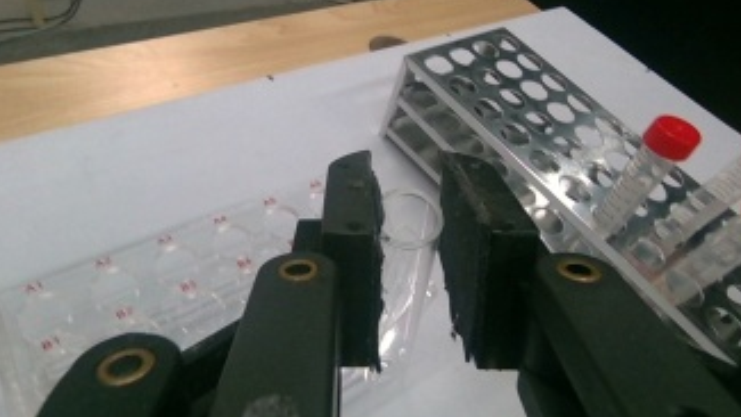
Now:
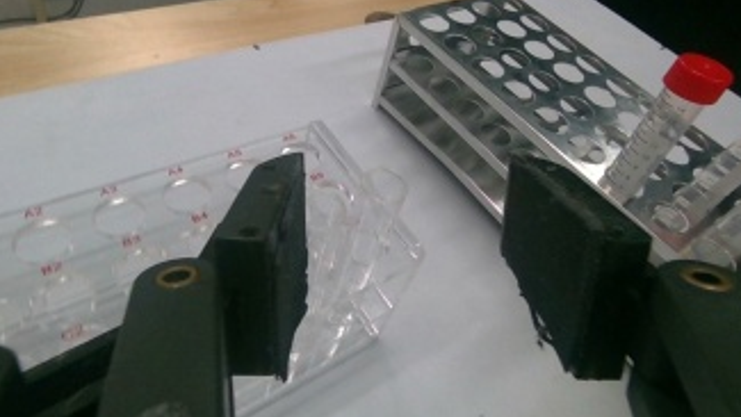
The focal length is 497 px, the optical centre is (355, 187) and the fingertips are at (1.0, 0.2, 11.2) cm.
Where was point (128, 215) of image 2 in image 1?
[183, 261]
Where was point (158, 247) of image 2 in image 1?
[210, 291]
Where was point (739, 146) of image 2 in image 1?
[711, 187]
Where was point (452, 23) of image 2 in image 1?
[454, 65]
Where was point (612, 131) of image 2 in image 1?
[599, 170]
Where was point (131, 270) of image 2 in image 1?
[190, 311]
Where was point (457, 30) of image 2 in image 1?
[458, 72]
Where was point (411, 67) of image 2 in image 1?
[415, 100]
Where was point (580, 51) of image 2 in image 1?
[571, 89]
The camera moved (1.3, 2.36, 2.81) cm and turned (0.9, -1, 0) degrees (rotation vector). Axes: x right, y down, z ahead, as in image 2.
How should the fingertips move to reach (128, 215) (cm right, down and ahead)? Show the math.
Same point in image 1: (183, 261)
Lens distortion: small
With the camera's turn undone = (183, 261) rotated by (-0.9, 1, 0) degrees = (192, 269)
Disparity in x = 192 - 128 = 64 px
Pixels from centre = 192 - 355 = -163 px
Depth = (focal length · move right - pixels from centre · move ahead) / disparity = (497 · 1.3 - (-163) · 2.81) / 64 = (646.1 - (-458.03)) / 64 = 1104.13 / 64 = 17.3 cm
Right of the camera = (x - centre x) · depth / focal length = (128 - 355) · 17.3 / 497 = -7.9 cm
Down from the camera = (y - centre y) · depth / focal length = (215 - 187) · 17.3 / 497 = 1.0 cm
From the fingertips = (right, down, depth) - fingertips = (-7.9, 1.0, 17.3) - (1.0, 0.2, 11.2) = (-8.9, 0.8, 6.1) cm
Would closing now pinch that exact spot? no
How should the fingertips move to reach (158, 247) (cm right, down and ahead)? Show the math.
Same point in image 1: (210, 291)
Lens distortion: small
With the camera's turn undone = (210, 291) rotated by (-0.9, 1, 0) degrees = (219, 299)
Disparity in x = 219 - 158 = 61 px
Pixels from centre = 219 - 355 = -136 px
Depth = (focal length · move right - pixels from centre · move ahead) / disparity = (497 · 1.3 - (-136) · 2.81) / 61 = (646.1 - (-382.16)) / 61 = 1028.26 / 61 = 16.9 cm
Right of the camera = (x - centre x) · depth / focal length = (158 - 355) · 16.9 / 497 = -6.7 cm
Down from the camera = (y - centre y) · depth / focal length = (247 - 187) · 16.9 / 497 = 2.0 cm
From the fingertips = (right, down, depth) - fingertips = (-6.7, 2.0, 16.9) - (1.0, 0.2, 11.2) = (-7.7, 1.8, 5.7) cm
Would closing now pinch that exact spot? no
